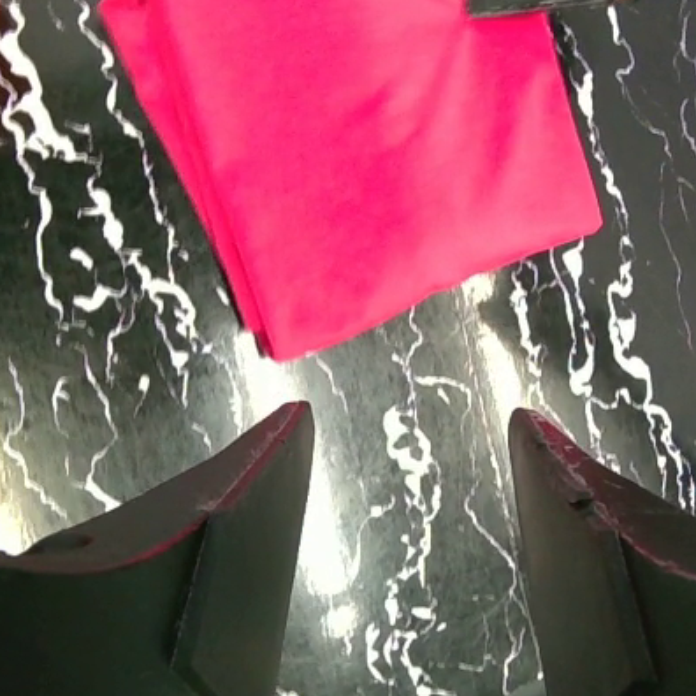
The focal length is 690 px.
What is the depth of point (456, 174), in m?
0.384
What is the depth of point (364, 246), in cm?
36.5
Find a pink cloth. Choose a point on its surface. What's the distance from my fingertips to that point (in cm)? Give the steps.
Where the fingertips would meet: pixel (410, 422), depth ≈ 14.9 cm
Pink cloth: pixel (371, 143), depth ≈ 36.5 cm
Forward = object depth - fingertip depth = 36.5 - 14.9 = 21.6 cm
Right of the fingertips ≈ -2.3 cm
Down from the fingertips ≈ -12.1 cm
Distance = √(forward² + right² + down²) = √(21.6² + (-2.3)² + (-12.1)²) = 24.9 cm
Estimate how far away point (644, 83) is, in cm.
46.5
